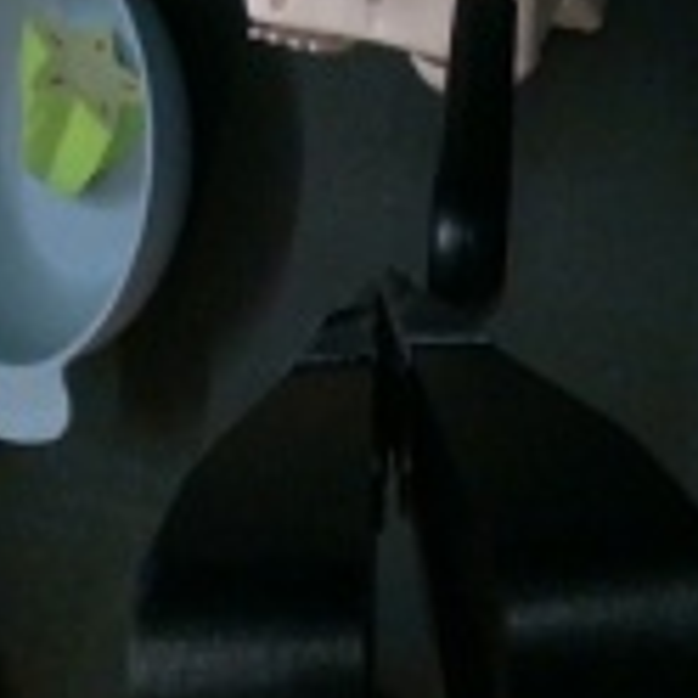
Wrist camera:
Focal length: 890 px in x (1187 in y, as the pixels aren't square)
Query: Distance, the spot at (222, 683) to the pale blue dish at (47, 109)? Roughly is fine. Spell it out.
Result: twenty-six centimetres
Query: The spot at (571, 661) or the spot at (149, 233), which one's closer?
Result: the spot at (571, 661)
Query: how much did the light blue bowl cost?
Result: Can't tell the bowl's price from a photo.
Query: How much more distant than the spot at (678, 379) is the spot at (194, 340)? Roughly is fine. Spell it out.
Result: six centimetres
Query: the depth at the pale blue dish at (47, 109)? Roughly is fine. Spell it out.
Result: thirty centimetres
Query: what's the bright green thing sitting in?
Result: the light blue bowl
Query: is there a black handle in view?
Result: Yes, there's a black handle near the top of the photo.
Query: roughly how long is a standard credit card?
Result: about 8.6 cm
